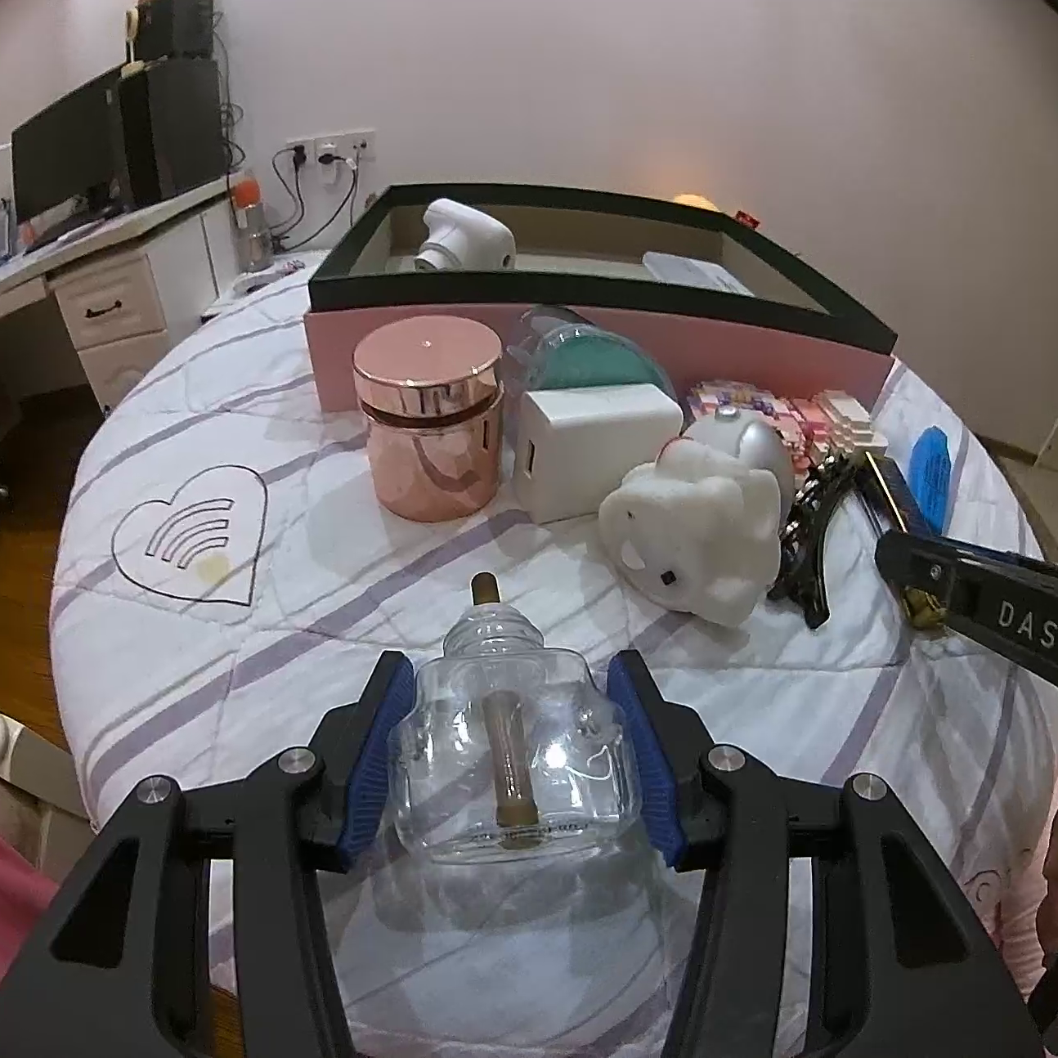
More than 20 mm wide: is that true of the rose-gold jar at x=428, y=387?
Yes.
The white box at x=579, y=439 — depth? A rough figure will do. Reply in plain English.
About 146 mm from the camera.
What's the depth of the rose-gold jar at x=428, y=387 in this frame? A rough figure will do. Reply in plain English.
It's 128 mm away.
